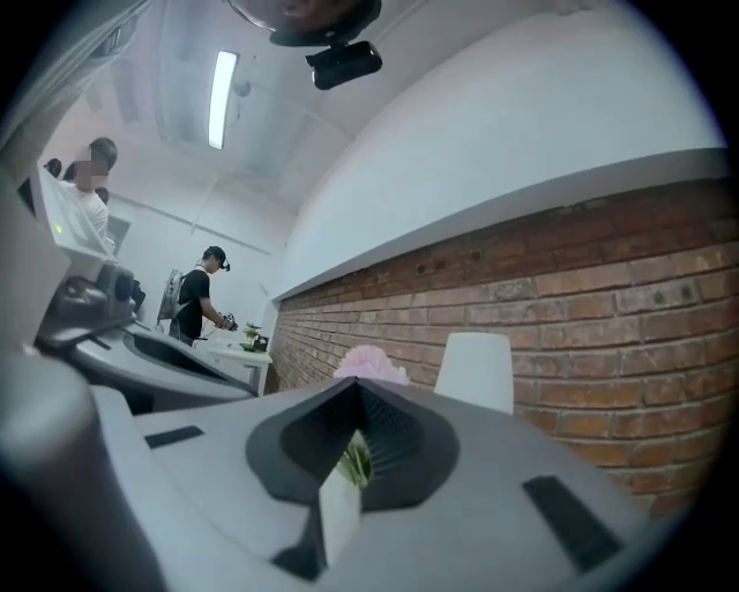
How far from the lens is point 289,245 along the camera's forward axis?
233.8cm

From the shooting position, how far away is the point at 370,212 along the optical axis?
71.9cm

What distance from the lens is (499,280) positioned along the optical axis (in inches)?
14.93

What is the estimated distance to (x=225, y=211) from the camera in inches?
81.66

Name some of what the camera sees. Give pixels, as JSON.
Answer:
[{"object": "person", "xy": [198, 304]}]

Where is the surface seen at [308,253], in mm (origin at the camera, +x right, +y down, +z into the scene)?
(-424, -328, 1325)

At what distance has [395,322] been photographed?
2.054ft

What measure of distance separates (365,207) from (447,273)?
1.629ft

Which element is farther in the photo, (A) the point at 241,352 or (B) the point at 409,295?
(A) the point at 241,352

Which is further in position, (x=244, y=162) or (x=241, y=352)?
(x=244, y=162)

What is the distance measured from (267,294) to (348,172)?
2008 mm

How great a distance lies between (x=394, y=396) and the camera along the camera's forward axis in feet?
0.27

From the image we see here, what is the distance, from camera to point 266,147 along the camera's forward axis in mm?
1678

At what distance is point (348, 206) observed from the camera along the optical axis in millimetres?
950

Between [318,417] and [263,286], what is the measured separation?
8.976 feet

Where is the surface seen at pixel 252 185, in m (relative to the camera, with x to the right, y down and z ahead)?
(-1.813, -1.807, 2.310)

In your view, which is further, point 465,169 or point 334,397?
point 465,169

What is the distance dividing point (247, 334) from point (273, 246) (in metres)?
1.45
